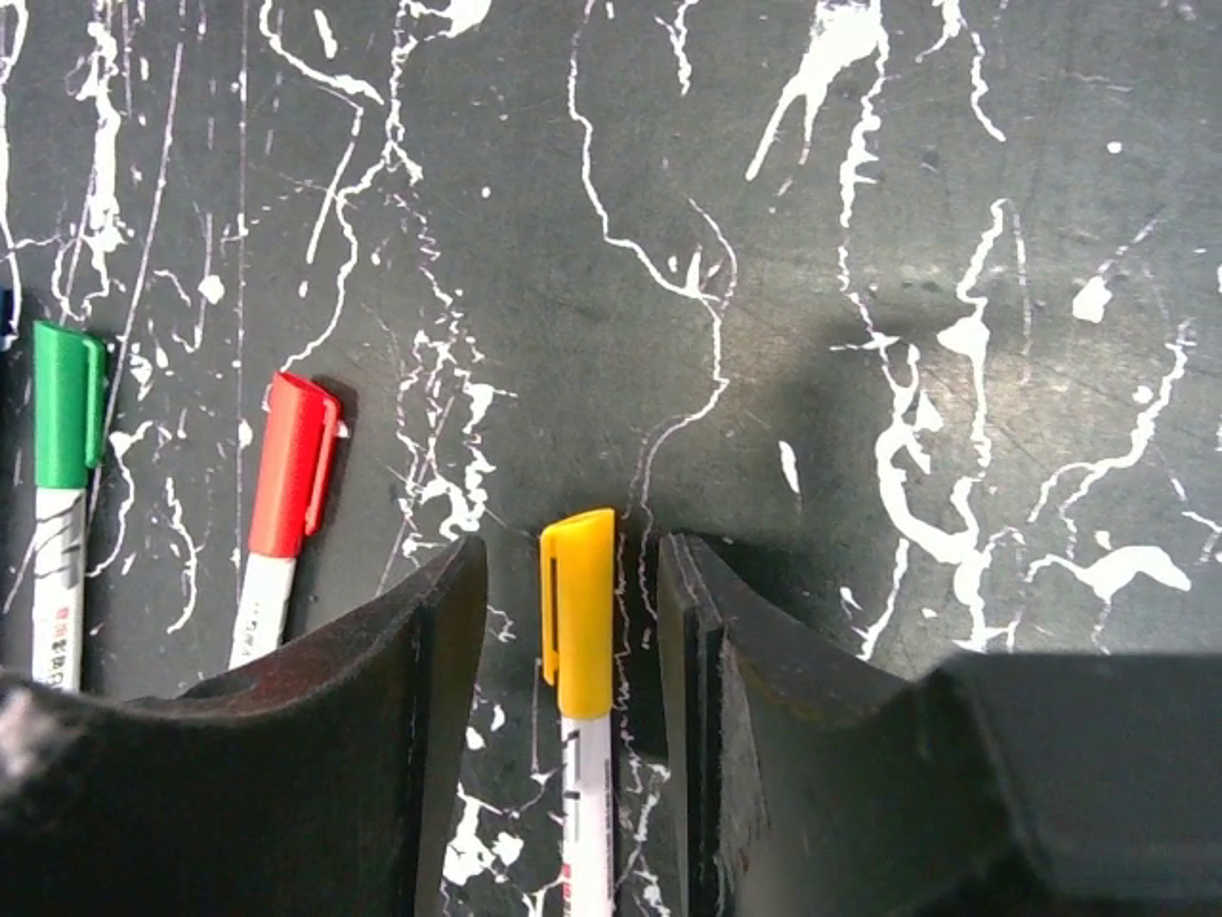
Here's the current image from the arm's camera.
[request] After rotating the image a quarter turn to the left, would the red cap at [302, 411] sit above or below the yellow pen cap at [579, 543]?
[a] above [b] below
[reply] [b] below
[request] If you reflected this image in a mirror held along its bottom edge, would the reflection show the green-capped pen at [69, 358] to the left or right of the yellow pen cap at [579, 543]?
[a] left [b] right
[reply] [a] left
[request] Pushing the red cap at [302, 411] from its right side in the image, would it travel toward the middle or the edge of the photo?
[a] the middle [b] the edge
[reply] [b] the edge
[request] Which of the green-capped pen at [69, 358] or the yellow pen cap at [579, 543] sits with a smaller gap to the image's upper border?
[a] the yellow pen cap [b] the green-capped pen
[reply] [b] the green-capped pen
